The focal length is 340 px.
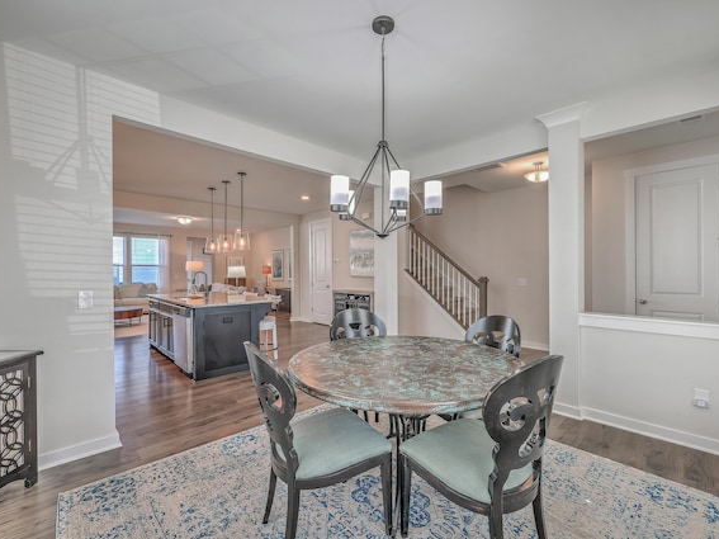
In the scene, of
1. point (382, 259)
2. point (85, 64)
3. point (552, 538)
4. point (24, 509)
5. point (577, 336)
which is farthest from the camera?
point (382, 259)

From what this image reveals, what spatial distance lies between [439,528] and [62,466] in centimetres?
237

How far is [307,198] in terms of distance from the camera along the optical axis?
679 centimetres

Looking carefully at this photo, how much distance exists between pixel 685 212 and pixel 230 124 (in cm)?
445

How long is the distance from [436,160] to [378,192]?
34.1 inches

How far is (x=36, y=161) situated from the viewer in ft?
7.34

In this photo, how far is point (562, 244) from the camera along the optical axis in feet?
9.65

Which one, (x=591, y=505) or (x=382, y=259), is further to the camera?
(x=382, y=259)

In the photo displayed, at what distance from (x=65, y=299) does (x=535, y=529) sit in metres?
3.06

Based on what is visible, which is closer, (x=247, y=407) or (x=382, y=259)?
(x=247, y=407)

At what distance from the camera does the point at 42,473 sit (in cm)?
218

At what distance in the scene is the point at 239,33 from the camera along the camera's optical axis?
1.99 m

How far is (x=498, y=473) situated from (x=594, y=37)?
94.3 inches

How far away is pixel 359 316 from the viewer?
282cm

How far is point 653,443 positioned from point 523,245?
10.9ft

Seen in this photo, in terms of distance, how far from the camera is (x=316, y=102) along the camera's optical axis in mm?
2793

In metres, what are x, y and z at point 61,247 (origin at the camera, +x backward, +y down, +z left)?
(-2.32, -0.14, 1.95)

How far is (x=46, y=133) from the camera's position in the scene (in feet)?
7.44

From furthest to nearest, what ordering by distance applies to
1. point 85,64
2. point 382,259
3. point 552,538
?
point 382,259 > point 85,64 > point 552,538

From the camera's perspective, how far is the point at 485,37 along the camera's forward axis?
1.99 m

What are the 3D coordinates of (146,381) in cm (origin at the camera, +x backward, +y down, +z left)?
(-399, 127, 241)

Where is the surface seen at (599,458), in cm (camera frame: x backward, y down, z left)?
(-222, 124, -158)

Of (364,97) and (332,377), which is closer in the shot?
(332,377)
